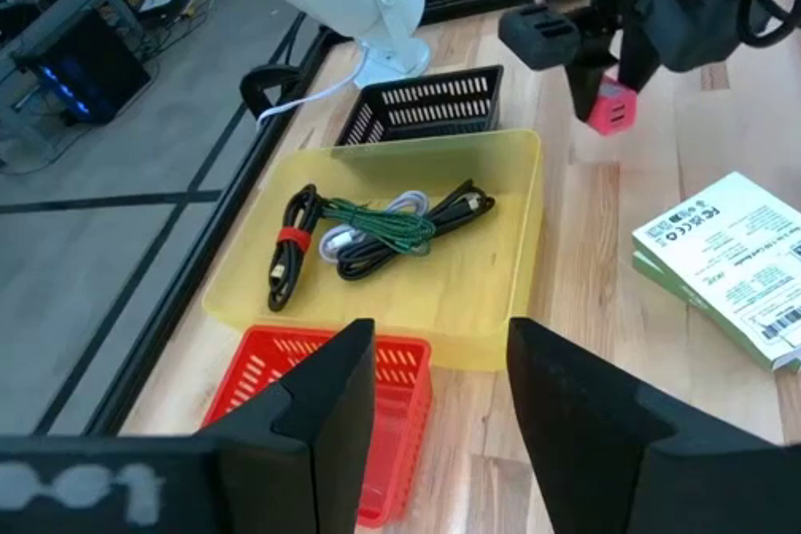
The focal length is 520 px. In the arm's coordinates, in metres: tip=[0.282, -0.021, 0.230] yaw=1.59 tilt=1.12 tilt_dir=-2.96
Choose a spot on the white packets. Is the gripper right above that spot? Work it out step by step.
White packets: pixel (766, 264)
Spot straight below the gripper: below the image
Error right in the image ≈ 0.156 m
Error up in the image ≈ 0.141 m
Image right, in the arm's axes = (cos(yaw), sin(yaw)) = (cos(1.59), sin(1.59)) = (-0.019, 1.000)
Image up, in the arm's axes = (-sin(yaw), cos(yaw)) = (-1.000, -0.019)
Move = error right * image right + error up * image up = 0.156 * (-0.019, 1.000) + 0.141 * (-1.000, -0.019) = (-0.144, 0.153) m
Target = tip + move = (0.282, -0.021) + (-0.144, 0.153) = (0.138, 0.132) m
Distance to move = sqrt((-0.144)^2 + 0.153^2) = 0.210 m
Lined up (within 0.02 m)? 0.210 >= 0.02, so no
